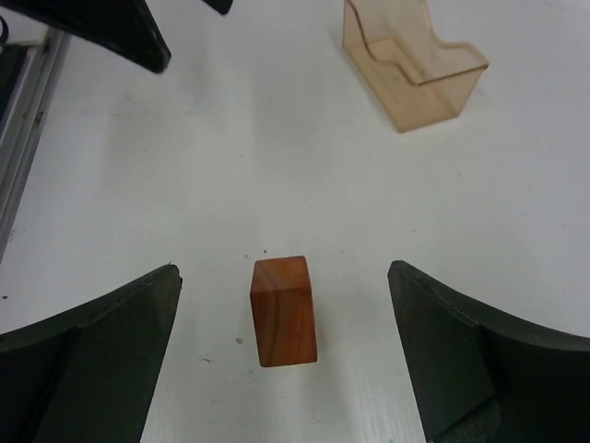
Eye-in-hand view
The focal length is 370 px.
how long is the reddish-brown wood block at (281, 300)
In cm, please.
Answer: 5.6 cm
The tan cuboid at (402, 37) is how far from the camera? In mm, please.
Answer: 434 mm
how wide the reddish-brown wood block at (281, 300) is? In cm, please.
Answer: 3.0 cm
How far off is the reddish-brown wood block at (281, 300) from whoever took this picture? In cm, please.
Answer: 17.8 cm
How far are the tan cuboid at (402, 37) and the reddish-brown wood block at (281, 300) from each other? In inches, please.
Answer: 15.3 in
